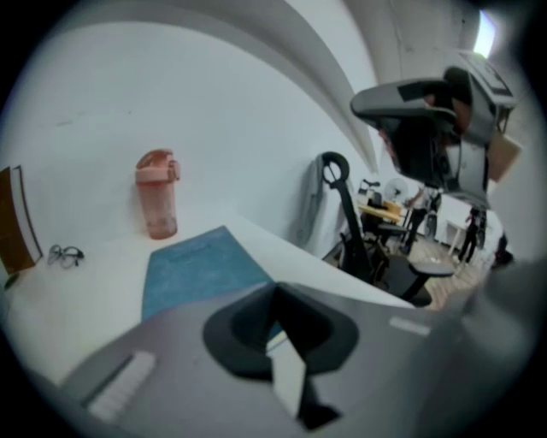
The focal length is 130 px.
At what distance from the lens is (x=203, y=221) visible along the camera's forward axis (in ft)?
1.07

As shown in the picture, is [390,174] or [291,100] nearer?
[291,100]

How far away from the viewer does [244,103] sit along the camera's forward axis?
0.31m

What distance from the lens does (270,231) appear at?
581 mm

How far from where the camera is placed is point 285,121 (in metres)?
0.43

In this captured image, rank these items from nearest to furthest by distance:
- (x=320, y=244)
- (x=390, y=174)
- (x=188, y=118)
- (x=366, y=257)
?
(x=188, y=118)
(x=366, y=257)
(x=320, y=244)
(x=390, y=174)

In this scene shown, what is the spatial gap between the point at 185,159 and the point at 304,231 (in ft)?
2.14

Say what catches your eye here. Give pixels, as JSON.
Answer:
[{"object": "teal notebook cover", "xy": [200, 268]}]

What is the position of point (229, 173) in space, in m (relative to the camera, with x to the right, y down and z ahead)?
(-0.133, -0.137, 0.362)

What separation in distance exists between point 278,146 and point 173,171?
1.238 feet

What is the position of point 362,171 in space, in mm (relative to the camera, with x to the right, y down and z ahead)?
(1375, -738, 1702)

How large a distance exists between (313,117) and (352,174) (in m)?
1.02

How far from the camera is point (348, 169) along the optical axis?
47.4cm

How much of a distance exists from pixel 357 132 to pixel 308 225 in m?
1.13

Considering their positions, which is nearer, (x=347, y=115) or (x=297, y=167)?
(x=297, y=167)

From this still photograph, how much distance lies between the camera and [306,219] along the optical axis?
27.36 inches

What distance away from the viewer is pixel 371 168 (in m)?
2.30

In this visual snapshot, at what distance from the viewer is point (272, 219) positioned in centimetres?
56.4
